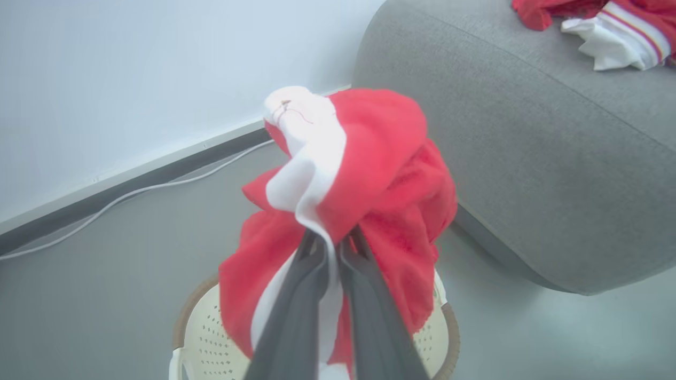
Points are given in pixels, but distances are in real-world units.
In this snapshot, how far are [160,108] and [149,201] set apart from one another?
0.623 ft

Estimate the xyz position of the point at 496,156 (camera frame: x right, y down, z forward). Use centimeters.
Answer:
(21.5, -4.6, 35.1)

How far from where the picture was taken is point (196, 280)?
1.433ft

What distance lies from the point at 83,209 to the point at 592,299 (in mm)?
972

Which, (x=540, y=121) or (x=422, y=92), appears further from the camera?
(x=422, y=92)

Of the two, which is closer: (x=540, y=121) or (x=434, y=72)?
(x=540, y=121)

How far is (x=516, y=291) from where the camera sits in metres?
0.471

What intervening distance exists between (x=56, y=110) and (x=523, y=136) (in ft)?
2.067

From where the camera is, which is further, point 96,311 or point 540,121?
point 96,311

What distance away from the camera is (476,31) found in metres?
0.331

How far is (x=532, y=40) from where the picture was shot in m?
0.303

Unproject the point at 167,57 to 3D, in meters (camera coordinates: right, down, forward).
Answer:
(-0.263, -0.206, 0.389)

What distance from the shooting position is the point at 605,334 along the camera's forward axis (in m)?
0.440

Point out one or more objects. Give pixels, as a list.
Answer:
- basket (209,344)
- cloth (380,158)

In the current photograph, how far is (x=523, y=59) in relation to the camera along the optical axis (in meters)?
0.300

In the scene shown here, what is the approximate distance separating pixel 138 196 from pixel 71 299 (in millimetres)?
203

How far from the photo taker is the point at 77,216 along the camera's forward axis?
1.544 feet

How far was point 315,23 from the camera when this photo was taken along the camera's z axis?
502mm
